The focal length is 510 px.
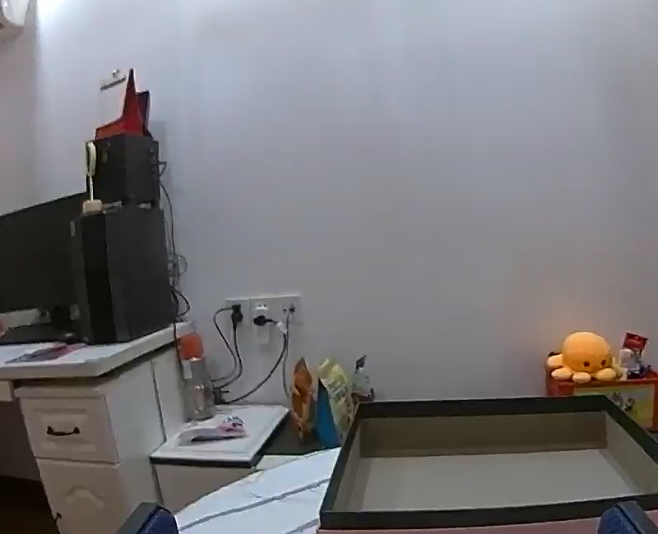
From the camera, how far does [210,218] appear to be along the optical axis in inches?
62.22

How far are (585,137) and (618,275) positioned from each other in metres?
0.435

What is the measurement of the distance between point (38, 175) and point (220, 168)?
2.609ft

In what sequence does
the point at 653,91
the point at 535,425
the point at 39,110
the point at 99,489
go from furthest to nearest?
the point at 39,110 > the point at 653,91 > the point at 99,489 > the point at 535,425

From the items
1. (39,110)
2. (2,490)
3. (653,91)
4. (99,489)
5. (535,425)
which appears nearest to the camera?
(535,425)

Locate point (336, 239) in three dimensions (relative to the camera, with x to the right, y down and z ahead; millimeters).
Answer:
(22, -82, 1512)

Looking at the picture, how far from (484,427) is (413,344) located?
3.222 feet

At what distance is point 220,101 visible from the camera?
5.122 ft

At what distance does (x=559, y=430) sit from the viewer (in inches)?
19.19

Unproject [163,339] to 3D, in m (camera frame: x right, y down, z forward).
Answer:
(-0.479, 0.194, 1.397)

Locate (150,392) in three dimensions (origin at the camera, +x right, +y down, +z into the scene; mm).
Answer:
(-495, 324, 1297)

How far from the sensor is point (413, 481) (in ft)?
1.459

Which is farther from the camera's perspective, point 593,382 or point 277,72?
point 277,72

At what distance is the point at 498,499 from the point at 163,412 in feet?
3.798

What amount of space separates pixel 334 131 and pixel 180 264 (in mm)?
638

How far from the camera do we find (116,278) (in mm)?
1286

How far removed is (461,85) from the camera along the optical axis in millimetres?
1428

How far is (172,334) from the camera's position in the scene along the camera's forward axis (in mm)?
1455

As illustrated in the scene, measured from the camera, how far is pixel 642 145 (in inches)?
52.48

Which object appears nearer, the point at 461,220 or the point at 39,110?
the point at 461,220

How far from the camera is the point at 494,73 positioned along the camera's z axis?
1.409m

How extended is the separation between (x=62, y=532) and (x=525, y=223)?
5.288ft

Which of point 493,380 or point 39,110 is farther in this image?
point 39,110
